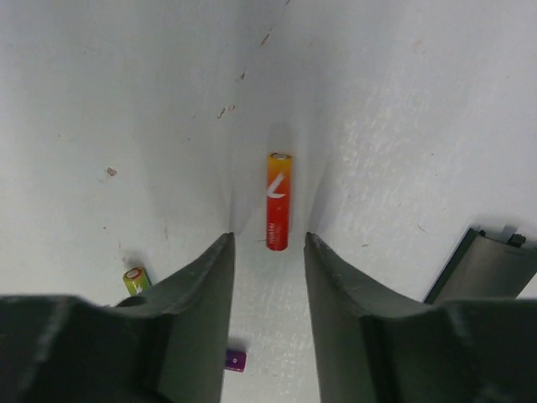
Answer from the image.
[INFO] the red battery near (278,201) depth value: 14cm
